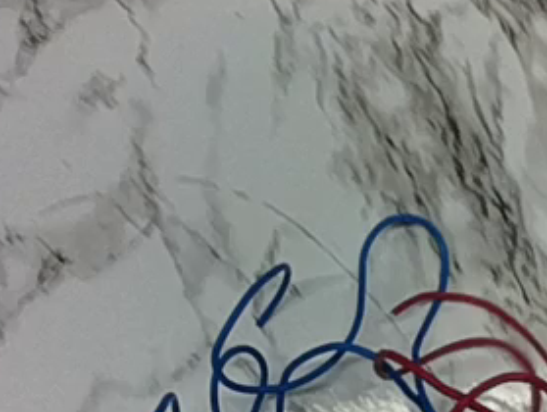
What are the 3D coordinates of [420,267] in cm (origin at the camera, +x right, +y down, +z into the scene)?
(4.0, 1.7, 18.0)

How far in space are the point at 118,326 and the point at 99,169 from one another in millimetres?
51

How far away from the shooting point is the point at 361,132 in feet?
0.64

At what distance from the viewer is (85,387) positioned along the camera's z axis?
19.2cm

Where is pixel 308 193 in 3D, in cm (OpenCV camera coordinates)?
(1.0, -0.4, 19.4)

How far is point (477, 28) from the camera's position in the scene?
19.9 cm

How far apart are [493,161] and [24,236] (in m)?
0.15

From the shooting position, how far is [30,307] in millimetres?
204

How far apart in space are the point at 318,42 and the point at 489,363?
111 millimetres

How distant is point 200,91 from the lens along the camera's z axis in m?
0.21

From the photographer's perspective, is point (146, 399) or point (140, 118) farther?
point (140, 118)

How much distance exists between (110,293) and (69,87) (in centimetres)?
7.5

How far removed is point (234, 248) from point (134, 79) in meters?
0.07

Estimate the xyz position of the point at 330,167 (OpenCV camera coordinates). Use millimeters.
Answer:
(16, -11, 195)

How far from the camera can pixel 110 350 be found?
7.61 inches

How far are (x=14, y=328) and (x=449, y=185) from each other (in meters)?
0.14

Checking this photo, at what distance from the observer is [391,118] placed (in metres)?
0.20

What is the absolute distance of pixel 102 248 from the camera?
0.20 m

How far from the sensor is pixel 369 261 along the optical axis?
184 mm
